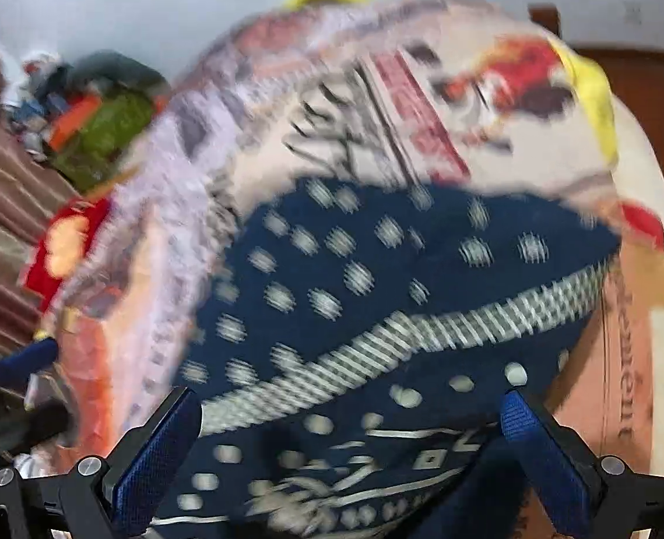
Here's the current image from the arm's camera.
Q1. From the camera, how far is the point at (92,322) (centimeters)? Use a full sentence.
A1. From the lens, the point at (92,322) is about 44.2 cm away.

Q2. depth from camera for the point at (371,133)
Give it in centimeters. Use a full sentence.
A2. From the look of it, the point at (371,133) is 33.1 cm from the camera.

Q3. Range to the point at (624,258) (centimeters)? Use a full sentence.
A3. The photo places the point at (624,258) at a depth of 17.1 cm.

